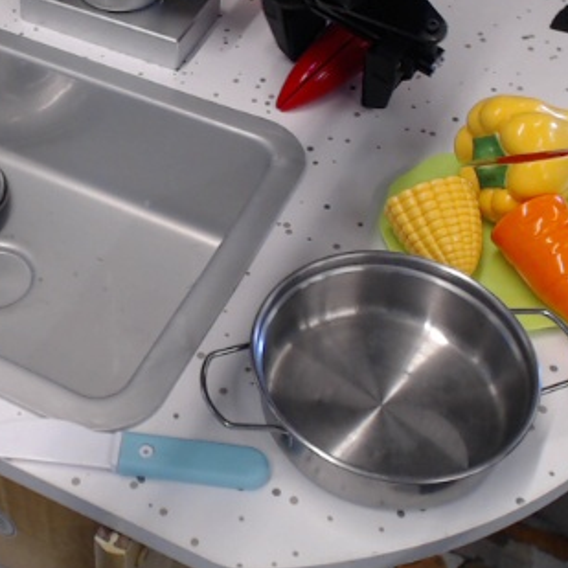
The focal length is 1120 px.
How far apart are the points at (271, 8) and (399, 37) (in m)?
0.07
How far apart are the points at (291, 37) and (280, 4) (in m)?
0.03
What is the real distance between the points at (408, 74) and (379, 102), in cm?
2.2
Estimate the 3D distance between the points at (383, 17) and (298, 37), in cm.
7.7
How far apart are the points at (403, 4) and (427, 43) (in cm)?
1.9
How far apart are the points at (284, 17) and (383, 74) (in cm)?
5.6
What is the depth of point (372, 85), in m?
0.51
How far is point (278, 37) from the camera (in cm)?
54.2
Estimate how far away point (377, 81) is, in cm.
50.7
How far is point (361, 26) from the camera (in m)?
0.50
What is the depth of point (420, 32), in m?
0.47
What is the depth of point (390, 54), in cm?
48.5
